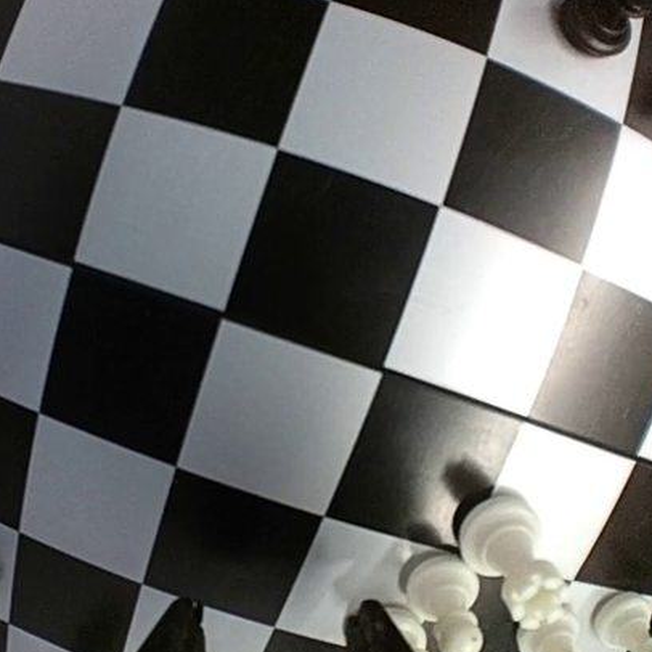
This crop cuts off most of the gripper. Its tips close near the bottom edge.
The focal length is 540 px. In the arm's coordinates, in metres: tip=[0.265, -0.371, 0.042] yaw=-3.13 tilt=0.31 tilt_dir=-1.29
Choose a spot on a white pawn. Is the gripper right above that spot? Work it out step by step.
White pawn: at (620, 622)
Going straight down, the gripper lands at: (281, 581)
Gap right in the image ≈ 0.083 m
Gap up in the image ≈ -0.015 m
Image right, in the arm's axes = (cos(yaw), sin(yaw)) = (cos(-3.13), sin(-3.13)) = (-1.000, -0.012)
Image up, in the arm's axes = (-sin(yaw), cos(yaw)) = (0.012, -1.000)
Move = gap right × image right + gap up × image up = 0.083 × (-1.000, -0.012) + (-0.015) × (0.012, -1.000) = (-0.083, 0.014) m
Target = tip + move = (0.265, -0.371) + (-0.083, 0.014) = (0.182, -0.357) m
Distance to move = √((-0.083)² + 0.014²) = 0.084 m
Lined up (within 0.02 m)? 0.084 ≥ 0.02, so no
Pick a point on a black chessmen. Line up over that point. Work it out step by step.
Black chessmen: at (596, 15)
Going straight down, the gripper lands at: (281, 581)
Gap right in the image ≈ 0.061 m
Gap up in the image ≈ 0.116 m
Image right, in the arm's axes = (cos(yaw), sin(yaw)) = (cos(-3.13), sin(-3.13)) = (-1.000, -0.012)
Image up, in the arm's axes = (-sin(yaw), cos(yaw)) = (0.012, -1.000)
Move = gap right × image right + gap up × image up = 0.061 × (-1.000, -0.012) + 0.116 × (0.012, -1.000) = (-0.060, -0.117) m
Target = tip + move = (0.265, -0.371) + (-0.060, -0.117) = (0.205, -0.488) m
Distance to move = √((-0.060)² + (-0.117)²) = 0.131 m
Lined up already (within 0.02 m)? 0.131 ≥ 0.02, so no
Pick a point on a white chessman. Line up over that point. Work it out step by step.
White chessman: at (500, 533)
Going straight down, the gripper lands at: (281, 581)
Gap right in the image ≈ 0.043 m
Gap up in the image ≈ 0.016 m
Image right, in the arm's axes = (cos(yaw), sin(yaw)) = (cos(-3.13), sin(-3.13)) = (-1.000, -0.012)
Image up, in the arm's axes = (-sin(yaw), cos(yaw)) = (0.012, -1.000)
Move = gap right × image right + gap up × image up = 0.043 × (-1.000, -0.012) + 0.016 × (0.012, -1.000) = (-0.043, -0.017) m
Target = tip + move = (0.265, -0.371) + (-0.043, -0.017) = (0.222, -0.388) m
Distance to move = √((-0.043)² + (-0.017)²) = 0.046 m
Lined up already (within 0.02 m)? 0.046 ≥ 0.02, so no
